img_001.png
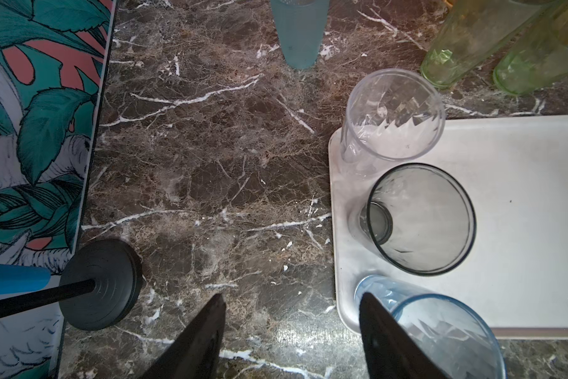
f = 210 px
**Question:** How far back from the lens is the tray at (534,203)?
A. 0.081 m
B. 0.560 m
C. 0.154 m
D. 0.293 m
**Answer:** D

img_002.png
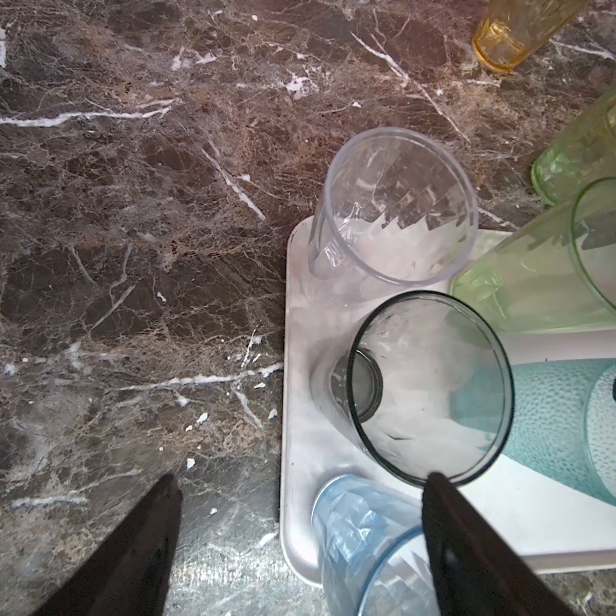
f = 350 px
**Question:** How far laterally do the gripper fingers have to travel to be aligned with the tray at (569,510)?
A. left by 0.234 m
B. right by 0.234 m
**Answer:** B

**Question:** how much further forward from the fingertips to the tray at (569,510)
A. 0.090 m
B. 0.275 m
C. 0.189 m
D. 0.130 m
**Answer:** D

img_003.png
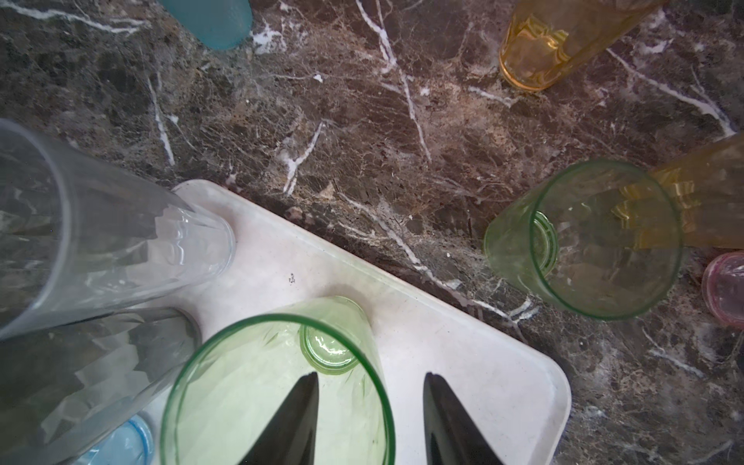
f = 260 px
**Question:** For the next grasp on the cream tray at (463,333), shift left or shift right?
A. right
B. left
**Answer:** A

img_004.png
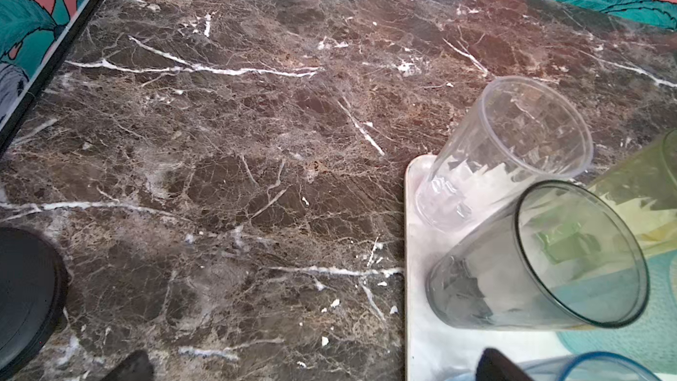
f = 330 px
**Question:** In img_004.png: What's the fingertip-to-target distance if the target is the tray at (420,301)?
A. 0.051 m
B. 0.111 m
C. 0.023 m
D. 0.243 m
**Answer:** D

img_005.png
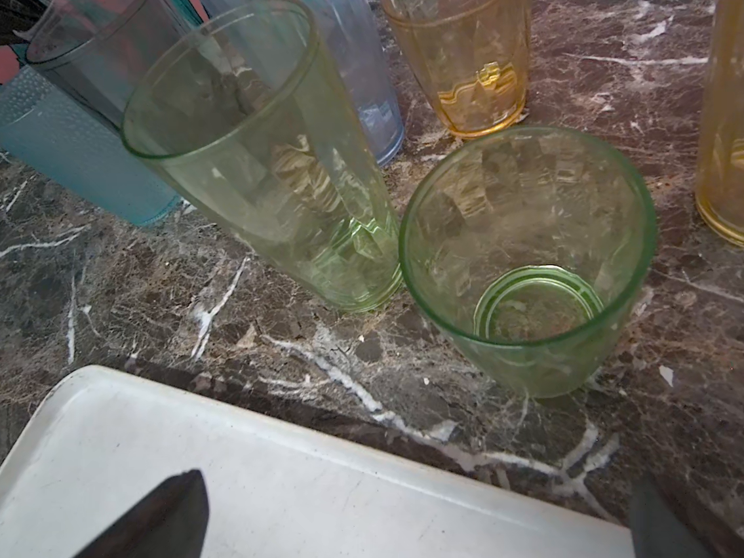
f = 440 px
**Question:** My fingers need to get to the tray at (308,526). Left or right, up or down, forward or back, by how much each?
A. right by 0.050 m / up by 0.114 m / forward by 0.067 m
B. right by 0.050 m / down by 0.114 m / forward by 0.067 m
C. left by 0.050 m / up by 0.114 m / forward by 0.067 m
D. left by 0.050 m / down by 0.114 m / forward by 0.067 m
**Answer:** D

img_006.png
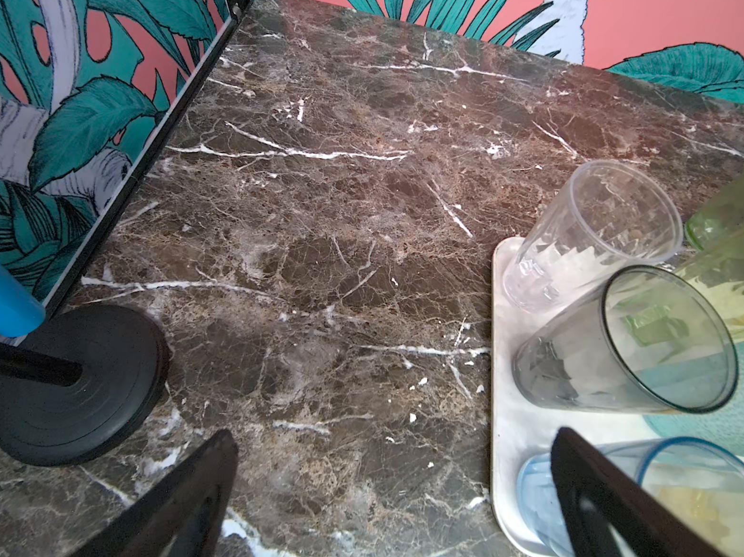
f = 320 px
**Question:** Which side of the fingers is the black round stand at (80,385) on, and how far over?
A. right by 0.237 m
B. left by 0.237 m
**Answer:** B

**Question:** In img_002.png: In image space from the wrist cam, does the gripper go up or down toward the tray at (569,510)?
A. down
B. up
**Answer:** A

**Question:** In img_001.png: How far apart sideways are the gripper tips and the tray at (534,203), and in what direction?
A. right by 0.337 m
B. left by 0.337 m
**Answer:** A

